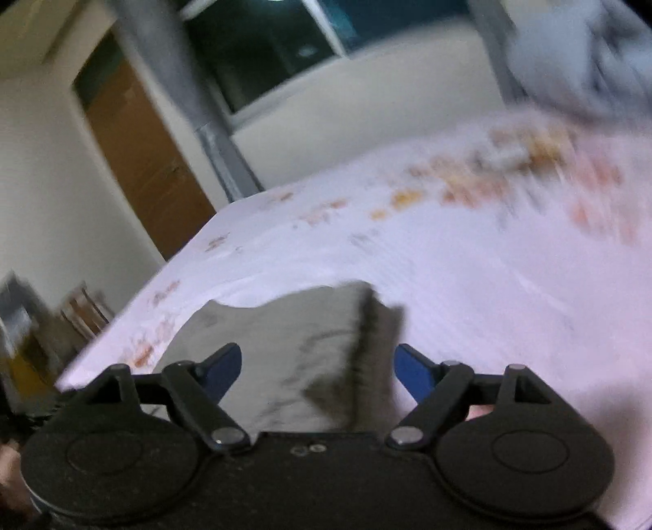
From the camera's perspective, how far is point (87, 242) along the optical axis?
187.8 centimetres

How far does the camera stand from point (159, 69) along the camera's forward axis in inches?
51.98

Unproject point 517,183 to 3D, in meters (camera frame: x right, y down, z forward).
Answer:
(0.317, -0.153, 0.397)

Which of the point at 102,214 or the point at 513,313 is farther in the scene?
the point at 102,214

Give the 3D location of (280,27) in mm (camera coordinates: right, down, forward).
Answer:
(-222, -1408, 1261)

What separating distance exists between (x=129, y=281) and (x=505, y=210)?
2623mm

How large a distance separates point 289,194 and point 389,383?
938 millimetres

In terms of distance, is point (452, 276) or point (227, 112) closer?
point (452, 276)

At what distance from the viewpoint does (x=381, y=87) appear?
51.47 inches

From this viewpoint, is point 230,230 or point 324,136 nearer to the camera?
point 230,230

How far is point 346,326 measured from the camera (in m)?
0.240

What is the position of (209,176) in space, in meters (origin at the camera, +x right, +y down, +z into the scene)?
(-0.737, -0.675, 1.845)

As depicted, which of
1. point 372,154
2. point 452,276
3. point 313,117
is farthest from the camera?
point 313,117

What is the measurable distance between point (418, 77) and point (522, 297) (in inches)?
57.31

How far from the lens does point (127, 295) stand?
215.7 centimetres

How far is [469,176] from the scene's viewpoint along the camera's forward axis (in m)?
0.497

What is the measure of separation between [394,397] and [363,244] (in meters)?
0.286

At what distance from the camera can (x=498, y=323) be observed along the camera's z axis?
0.229 metres

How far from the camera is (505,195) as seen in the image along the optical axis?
0.383 metres

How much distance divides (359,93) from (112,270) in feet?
7.273

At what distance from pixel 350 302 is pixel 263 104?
1681 millimetres

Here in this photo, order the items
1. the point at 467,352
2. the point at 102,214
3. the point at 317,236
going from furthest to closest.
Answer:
the point at 102,214 → the point at 317,236 → the point at 467,352

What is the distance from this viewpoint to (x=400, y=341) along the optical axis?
0.272 meters
